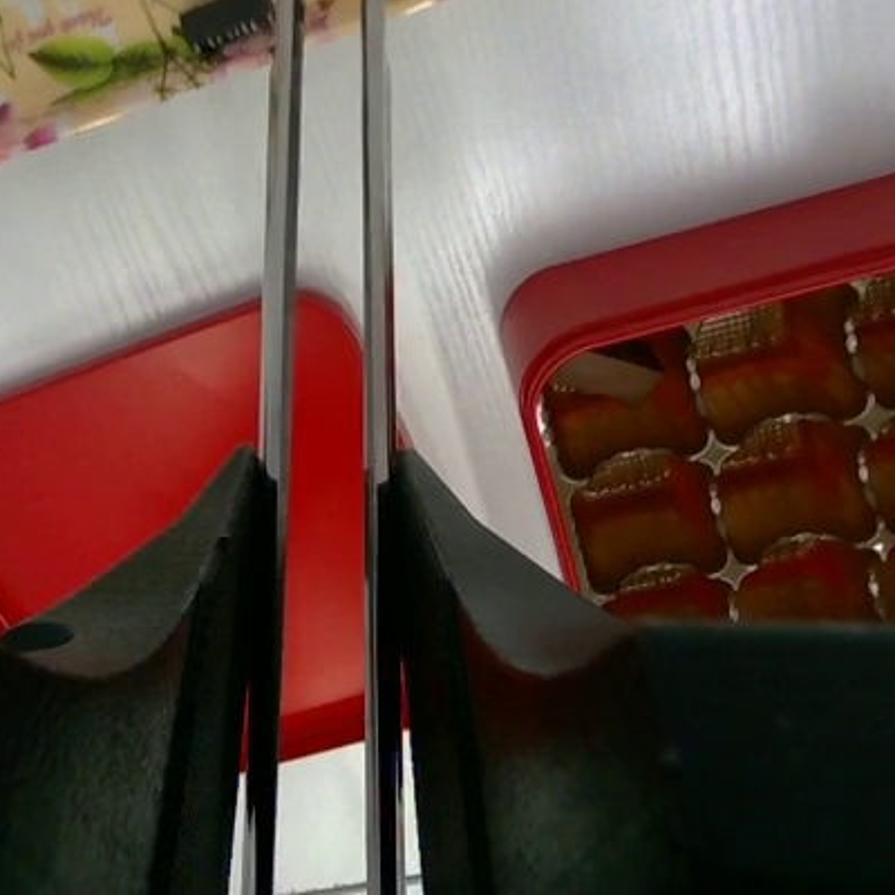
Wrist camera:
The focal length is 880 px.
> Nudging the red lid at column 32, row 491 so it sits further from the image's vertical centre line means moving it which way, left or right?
Left.
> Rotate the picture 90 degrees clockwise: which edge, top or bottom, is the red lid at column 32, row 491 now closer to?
Top.
